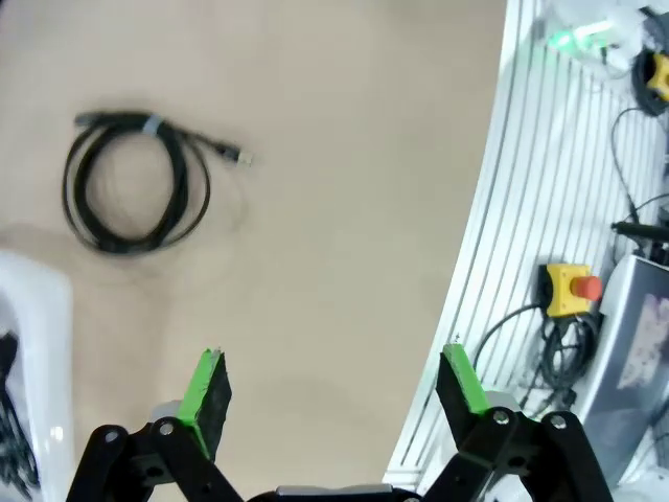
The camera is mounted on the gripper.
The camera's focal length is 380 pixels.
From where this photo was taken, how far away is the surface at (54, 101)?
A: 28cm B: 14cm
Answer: A
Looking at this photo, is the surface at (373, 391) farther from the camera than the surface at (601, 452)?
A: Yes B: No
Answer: B
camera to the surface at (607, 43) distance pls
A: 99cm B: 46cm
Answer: B
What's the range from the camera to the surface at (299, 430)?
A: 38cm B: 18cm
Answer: A
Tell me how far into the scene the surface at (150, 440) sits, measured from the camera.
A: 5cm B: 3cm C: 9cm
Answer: C
